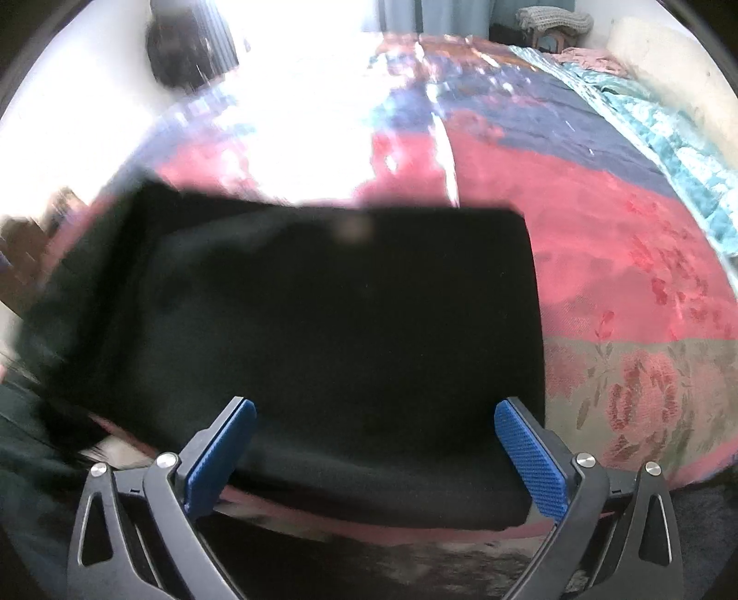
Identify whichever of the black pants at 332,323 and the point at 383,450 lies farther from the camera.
The black pants at 332,323 sits farther back.

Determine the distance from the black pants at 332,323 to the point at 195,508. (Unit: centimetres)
Straight line: 10.1 cm.

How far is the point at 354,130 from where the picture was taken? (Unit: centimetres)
26.9 cm, roughly.

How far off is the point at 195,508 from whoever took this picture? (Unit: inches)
Looks like 2.1 in.

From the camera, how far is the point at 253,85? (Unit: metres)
0.445 m, roughly.

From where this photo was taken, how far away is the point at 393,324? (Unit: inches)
Roughly 5.2 in.

